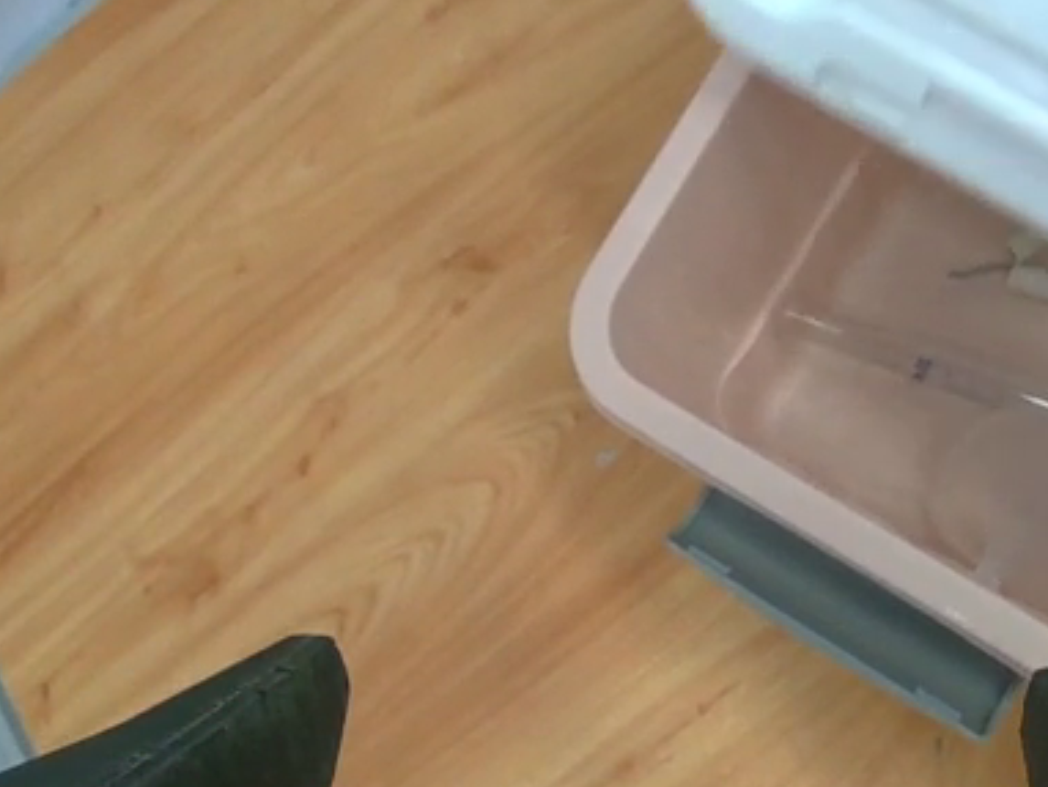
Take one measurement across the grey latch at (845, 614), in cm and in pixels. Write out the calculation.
Physical size ≈ 2.4 cm
Endpoints: (823, 652), (868, 576)
Size in the image = √((868 − 823)² + (652 − 576)²) = 88 px
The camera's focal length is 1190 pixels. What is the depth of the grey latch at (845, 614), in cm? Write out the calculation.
Distance = focal length × physical size / size in the image = 1190 × 2.4 / 88 = 32.5 cm
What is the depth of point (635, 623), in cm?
46.7
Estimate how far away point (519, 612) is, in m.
0.48
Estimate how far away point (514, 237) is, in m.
0.50
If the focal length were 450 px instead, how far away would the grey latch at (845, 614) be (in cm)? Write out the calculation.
Distance = focal length × physical size / size in the image = 450 × 2.4 / 88 = 12.3 cm
